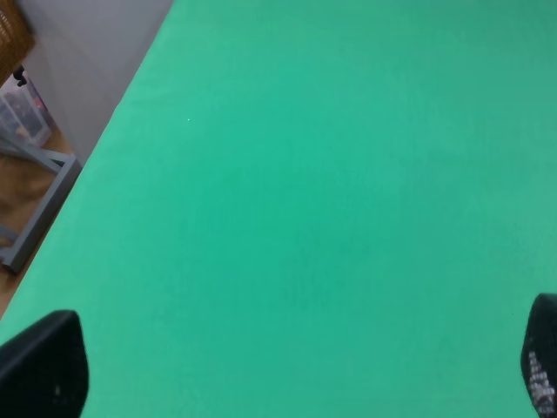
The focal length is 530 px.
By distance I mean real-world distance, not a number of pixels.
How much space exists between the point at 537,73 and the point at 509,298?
0.23 meters

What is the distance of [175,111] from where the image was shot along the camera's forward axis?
1.539 feet

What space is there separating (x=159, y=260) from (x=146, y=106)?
0.16m

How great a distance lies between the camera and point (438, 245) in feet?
1.30

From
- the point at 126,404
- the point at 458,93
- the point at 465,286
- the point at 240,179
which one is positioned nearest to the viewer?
the point at 126,404

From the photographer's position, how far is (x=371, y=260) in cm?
38.9

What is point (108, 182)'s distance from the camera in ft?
1.40

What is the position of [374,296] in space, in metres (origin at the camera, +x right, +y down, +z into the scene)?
(0.068, 0.064, 0.374)

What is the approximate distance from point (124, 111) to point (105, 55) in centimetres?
41.1

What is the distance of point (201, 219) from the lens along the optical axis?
1.336ft

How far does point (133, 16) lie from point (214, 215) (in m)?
0.45

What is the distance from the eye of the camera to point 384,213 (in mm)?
412

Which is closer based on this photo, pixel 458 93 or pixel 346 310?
pixel 346 310

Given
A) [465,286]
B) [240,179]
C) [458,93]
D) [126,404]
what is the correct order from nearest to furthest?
[126,404]
[465,286]
[240,179]
[458,93]

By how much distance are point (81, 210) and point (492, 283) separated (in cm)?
31.0

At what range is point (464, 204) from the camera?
16.39 inches

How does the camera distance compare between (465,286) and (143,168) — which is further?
(143,168)

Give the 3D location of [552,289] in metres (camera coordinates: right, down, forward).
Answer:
(0.193, 0.059, 0.376)

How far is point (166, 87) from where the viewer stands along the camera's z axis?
48.5 cm

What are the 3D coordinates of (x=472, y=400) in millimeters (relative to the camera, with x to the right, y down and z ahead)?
(122, 122, 337)

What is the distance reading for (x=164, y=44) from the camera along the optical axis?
0.52 m

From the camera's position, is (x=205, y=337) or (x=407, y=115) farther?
(x=407, y=115)

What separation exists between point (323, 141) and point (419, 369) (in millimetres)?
199
